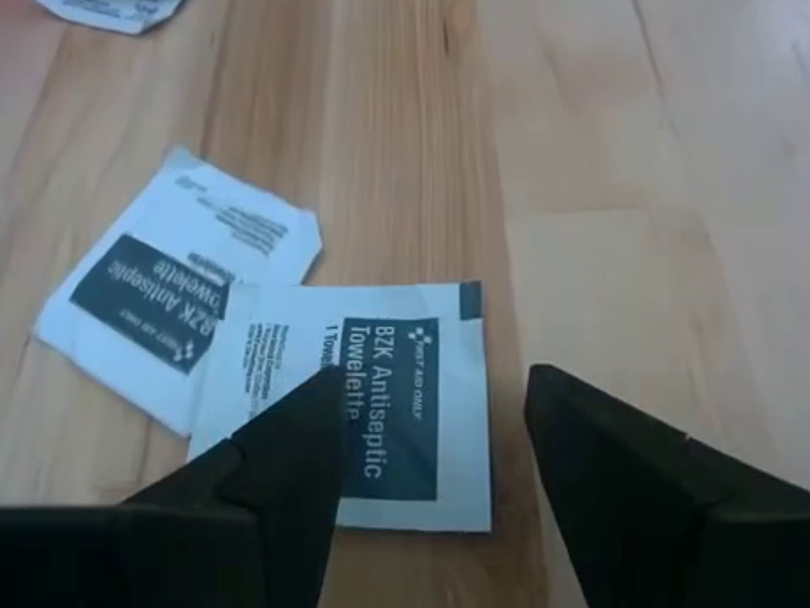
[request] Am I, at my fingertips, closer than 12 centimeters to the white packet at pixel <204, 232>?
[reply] Yes.
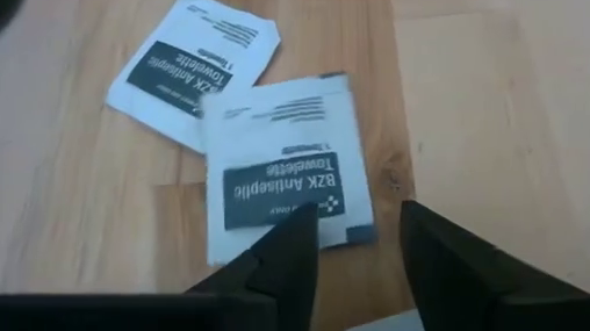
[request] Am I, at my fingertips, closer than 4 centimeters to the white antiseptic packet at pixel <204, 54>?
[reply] No.
